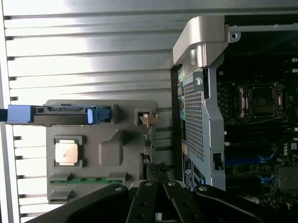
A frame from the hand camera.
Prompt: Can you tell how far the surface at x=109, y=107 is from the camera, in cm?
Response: 32.6

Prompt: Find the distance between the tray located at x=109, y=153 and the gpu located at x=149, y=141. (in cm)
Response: 8.7

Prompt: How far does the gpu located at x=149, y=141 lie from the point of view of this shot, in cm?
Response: 30.3

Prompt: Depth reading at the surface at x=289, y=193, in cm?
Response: 37.3

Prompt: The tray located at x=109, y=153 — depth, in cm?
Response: 23.1

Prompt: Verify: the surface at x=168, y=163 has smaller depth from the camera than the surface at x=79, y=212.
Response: No.

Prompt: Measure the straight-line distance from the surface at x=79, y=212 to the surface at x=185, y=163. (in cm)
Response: 30.8

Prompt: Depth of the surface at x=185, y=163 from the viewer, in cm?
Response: 36.4

